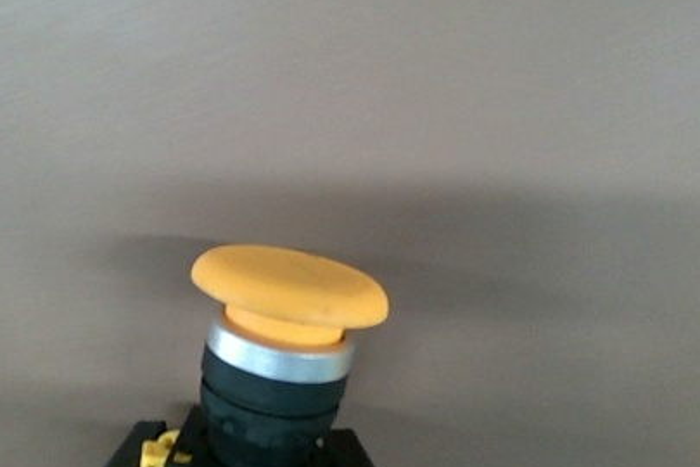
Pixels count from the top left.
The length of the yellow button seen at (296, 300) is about 3.6 centimeters.
